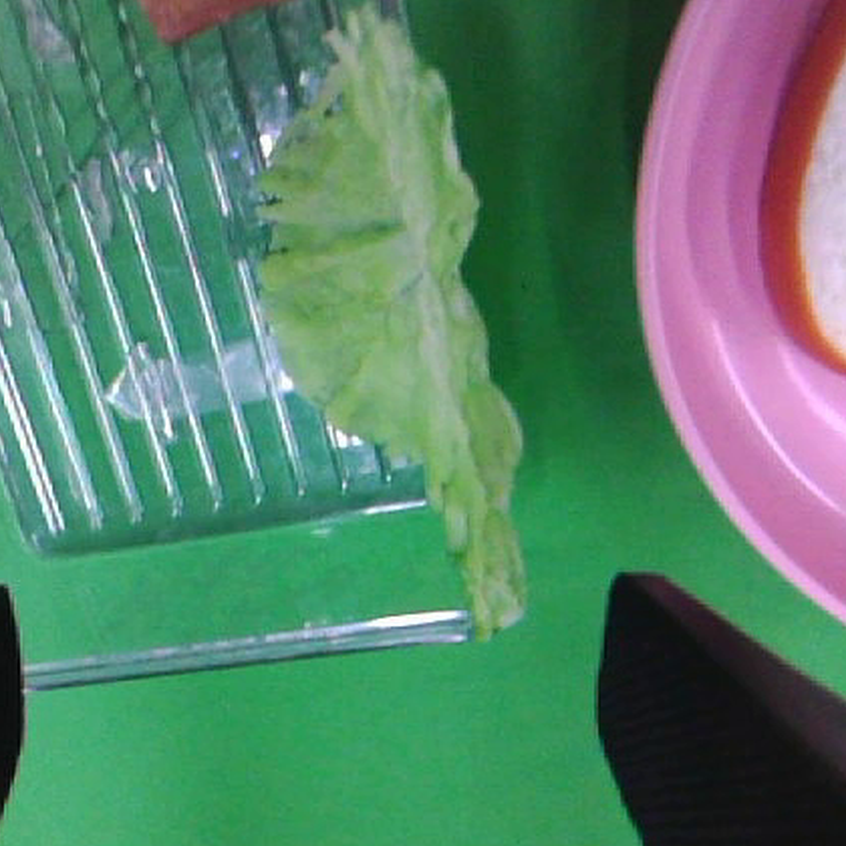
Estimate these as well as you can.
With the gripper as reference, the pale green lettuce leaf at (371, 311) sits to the right.
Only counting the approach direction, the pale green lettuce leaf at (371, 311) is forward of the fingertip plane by 10.8 centimetres.
